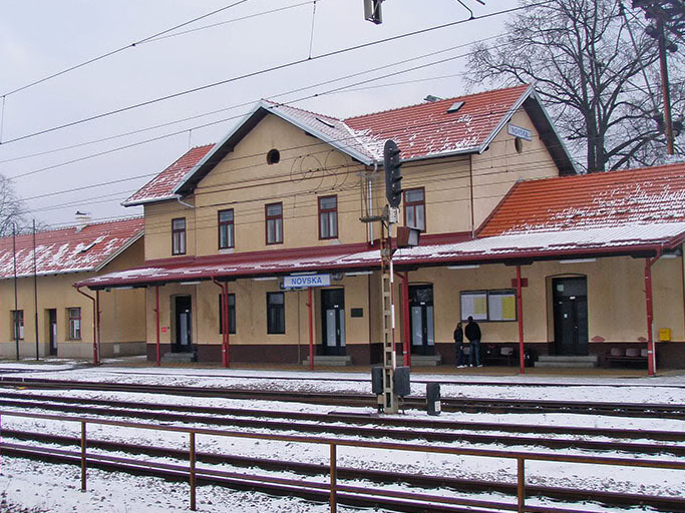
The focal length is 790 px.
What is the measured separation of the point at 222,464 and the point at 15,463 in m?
3.26

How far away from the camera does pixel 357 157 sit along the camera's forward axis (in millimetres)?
25326

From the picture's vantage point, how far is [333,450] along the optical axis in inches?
287

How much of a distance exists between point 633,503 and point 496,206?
61.1ft

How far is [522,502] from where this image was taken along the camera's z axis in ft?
20.5

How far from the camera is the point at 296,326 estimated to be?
2710cm

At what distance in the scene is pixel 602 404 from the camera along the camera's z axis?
1376 cm

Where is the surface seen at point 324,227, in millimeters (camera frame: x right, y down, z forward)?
(-622, -981, 27230)

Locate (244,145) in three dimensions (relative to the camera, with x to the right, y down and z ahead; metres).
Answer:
(-3.60, -4.06, 29.08)

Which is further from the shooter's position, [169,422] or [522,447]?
[169,422]

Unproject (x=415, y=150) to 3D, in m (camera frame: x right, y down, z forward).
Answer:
(2.35, -3.39, 25.48)

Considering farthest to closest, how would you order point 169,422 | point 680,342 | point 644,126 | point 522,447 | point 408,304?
point 644,126, point 408,304, point 680,342, point 169,422, point 522,447

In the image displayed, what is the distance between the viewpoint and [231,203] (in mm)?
29535

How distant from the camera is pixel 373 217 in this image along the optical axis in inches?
567

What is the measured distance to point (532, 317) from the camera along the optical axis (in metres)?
22.7

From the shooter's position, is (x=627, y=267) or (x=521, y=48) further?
(x=521, y=48)

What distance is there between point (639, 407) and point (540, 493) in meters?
6.07

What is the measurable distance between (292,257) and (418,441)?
16.8 metres

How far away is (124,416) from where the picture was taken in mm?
15445

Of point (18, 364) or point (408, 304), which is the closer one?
point (408, 304)

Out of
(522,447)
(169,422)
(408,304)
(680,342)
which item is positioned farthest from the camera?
(408,304)

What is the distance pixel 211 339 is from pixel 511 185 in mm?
12305

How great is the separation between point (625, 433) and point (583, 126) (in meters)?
26.1
